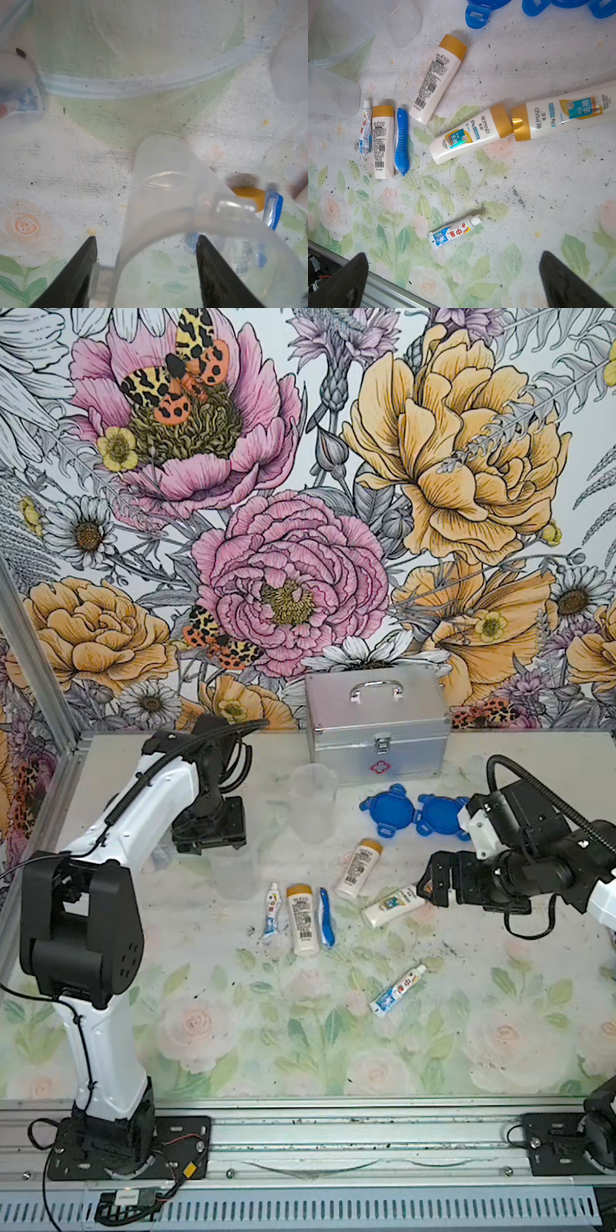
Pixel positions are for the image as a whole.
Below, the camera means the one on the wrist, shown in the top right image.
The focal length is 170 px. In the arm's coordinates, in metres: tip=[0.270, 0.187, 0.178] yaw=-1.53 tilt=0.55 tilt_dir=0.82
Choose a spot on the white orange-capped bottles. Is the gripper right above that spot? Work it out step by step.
White orange-capped bottles: at (466, 135)
Going straight down, the gripper lands at: (500, 189)
Error right in the image ≈ -0.042 m
Error up in the image ≈ 0.072 m
Image right, in the arm's axes = (cos(yaw), sin(yaw)) = (cos(-1.53), sin(-1.53)) = (0.041, -0.999)
Image up, in the arm's axes = (-sin(yaw), cos(yaw)) = (0.999, 0.041)
Move = error right · image right + error up · image up = -0.042 · (0.041, -0.999) + 0.072 · (0.999, 0.041) = (0.070, 0.045) m
Target = tip + move = (0.270, 0.187) + (0.070, 0.045) = (0.340, 0.232) m
Distance to move = √(0.070² + 0.045²) = 0.083 m
Lined up (within 0.02 m)? 0.083 ≥ 0.02, so no
